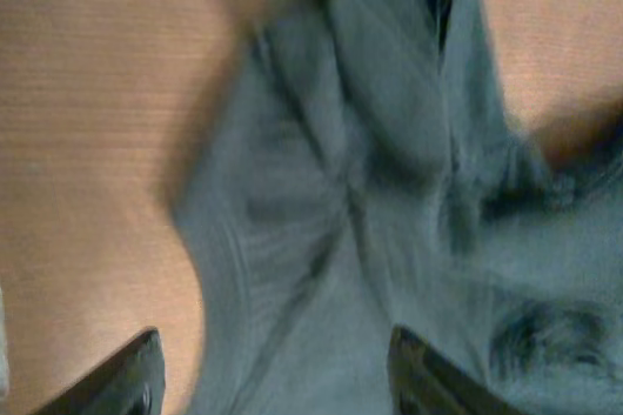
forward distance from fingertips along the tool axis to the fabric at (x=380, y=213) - 13.7 cm
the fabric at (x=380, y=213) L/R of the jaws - Right
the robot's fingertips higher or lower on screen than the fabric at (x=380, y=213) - Lower
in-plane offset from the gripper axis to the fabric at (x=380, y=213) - Right 6.1 cm, then down 3.0 cm
